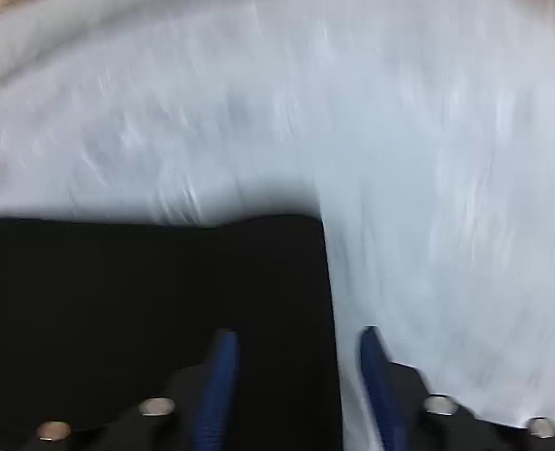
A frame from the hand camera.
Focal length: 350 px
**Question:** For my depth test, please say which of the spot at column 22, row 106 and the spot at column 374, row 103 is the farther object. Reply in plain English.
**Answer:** The spot at column 22, row 106.

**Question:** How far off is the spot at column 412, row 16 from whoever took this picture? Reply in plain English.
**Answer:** That's 0.42 m.

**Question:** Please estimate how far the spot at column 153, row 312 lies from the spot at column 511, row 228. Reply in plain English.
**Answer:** About 0.23 m.

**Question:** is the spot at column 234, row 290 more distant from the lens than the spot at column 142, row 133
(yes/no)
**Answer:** no

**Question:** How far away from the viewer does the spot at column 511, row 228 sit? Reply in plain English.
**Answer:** Close to 0.20 m.

